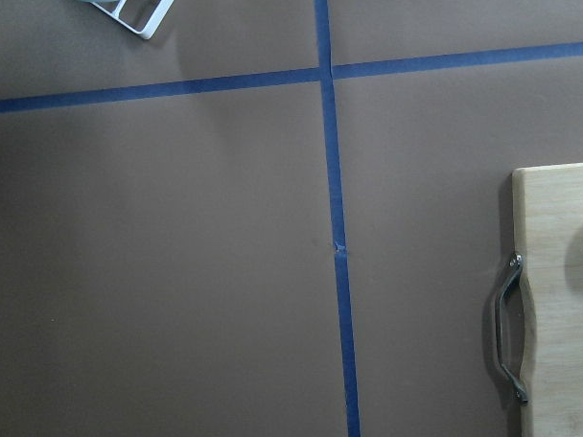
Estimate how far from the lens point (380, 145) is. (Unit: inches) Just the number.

13.4

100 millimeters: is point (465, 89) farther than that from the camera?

yes

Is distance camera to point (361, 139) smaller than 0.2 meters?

no

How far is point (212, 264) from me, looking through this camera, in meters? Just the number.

0.353

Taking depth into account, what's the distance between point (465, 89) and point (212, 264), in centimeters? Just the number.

23.4

